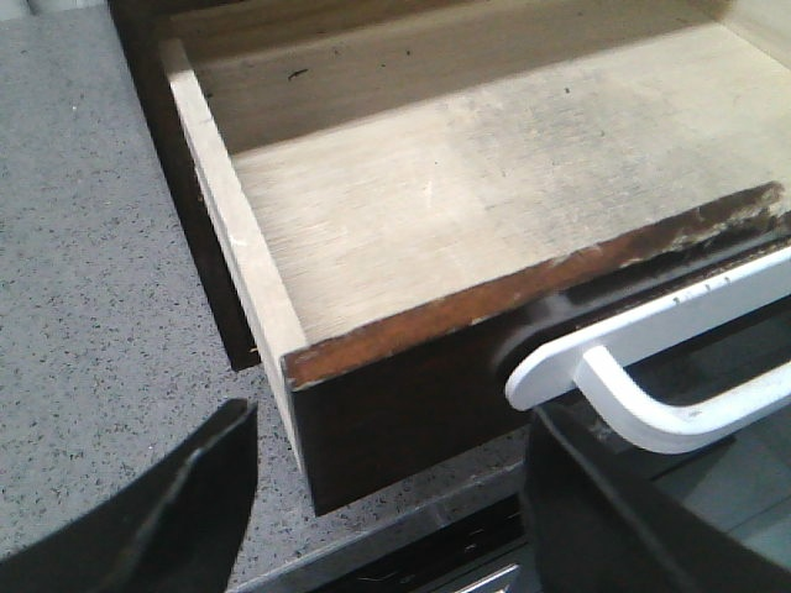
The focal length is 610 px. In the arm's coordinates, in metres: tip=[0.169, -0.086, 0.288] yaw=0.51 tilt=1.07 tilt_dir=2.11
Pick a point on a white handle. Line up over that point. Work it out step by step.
White handle: at (676, 424)
Going straight down, the gripper lands at: (395, 568)
Offset right in the picture ≈ 0.068 m
Offset up in the picture ≈ 0.018 m
Picture right, in the arm's axes = (cos(yaw), sin(yaw)) = (cos(0.51), sin(0.51)) = (0.873, 0.488)
Picture up, in the arm's axes = (-sin(yaw), cos(yaw)) = (-0.488, 0.873)
Move = offset right · picture right + offset up · picture up = 0.068 · (0.873, 0.488) + 0.018 · (-0.488, 0.873) = (0.051, 0.049) m
New position = tip + move = (0.169, -0.086) + (0.051, 0.049) = (0.220, -0.037) m
Distance to move = √(0.051² + 0.049²) = 0.071 m
Lined up already (within 0.02 m)? 0.071 ≥ 0.02, so no
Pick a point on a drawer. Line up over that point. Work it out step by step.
Drawer: at (408, 395)
Going straight down, the gripper lands at: (395, 568)
Offset right in the picture ≈ 0.002 m
Offset up in the picture ≈ 0.023 m
Picture right, in the arm's axes = (cos(yaw), sin(yaw)) = (cos(0.51), sin(0.51)) = (0.873, 0.488)
Picture up, in the arm's axes = (-sin(yaw), cos(yaw)) = (-0.488, 0.873)
Move = offset right · picture right + offset up · picture up = 0.002 · (0.873, 0.488) + 0.023 · (-0.488, 0.873) = (-0.009, 0.021) m
New position = tip + move = (0.169, -0.086) + (-0.009, 0.021) = (0.160, -0.065) m
Distance to move = √((-0.009)² + 0.021²) = 0.023 m
Lined up already (within 0.02 m)? 0.023 ≥ 0.02, so no
